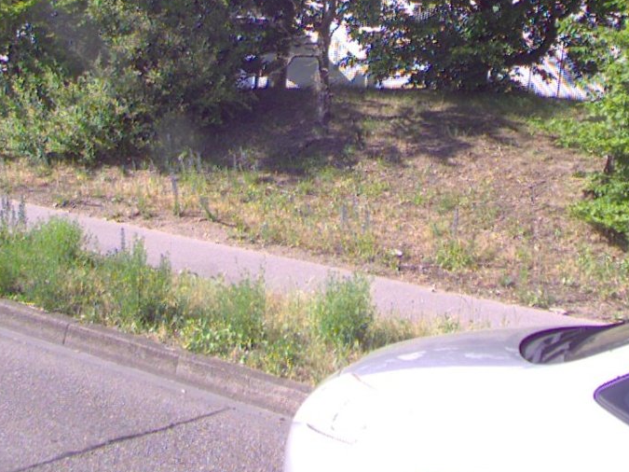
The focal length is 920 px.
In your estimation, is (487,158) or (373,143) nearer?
(487,158)

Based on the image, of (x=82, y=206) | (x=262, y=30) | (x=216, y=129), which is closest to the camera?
(x=82, y=206)

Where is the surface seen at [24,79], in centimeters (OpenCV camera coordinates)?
(-479, -248, 1487)

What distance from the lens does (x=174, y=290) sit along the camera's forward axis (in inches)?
284

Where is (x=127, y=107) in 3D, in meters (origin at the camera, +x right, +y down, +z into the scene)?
(-2.87, -1.89, 13.84)

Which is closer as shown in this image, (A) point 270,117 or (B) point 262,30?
(A) point 270,117

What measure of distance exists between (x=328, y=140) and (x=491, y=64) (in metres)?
3.29

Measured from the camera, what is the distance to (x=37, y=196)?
12.8 m

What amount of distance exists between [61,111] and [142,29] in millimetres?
1845

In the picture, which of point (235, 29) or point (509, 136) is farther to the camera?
point (235, 29)

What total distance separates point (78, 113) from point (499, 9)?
7.55m

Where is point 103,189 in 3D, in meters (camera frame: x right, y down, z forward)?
(-3.00, -0.64, 12.94)

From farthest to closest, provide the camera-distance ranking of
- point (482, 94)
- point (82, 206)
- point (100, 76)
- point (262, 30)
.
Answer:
point (262, 30)
point (482, 94)
point (100, 76)
point (82, 206)

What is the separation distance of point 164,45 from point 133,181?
2318mm

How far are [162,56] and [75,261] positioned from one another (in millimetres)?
6568

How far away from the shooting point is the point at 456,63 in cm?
1521

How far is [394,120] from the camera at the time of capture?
14.6 meters

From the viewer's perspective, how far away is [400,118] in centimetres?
1468

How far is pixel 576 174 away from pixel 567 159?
0.40 metres

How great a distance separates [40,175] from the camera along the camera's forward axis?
13.6 metres

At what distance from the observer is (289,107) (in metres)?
15.5

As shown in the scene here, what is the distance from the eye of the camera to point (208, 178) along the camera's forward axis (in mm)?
13039

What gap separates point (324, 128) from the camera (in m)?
14.3
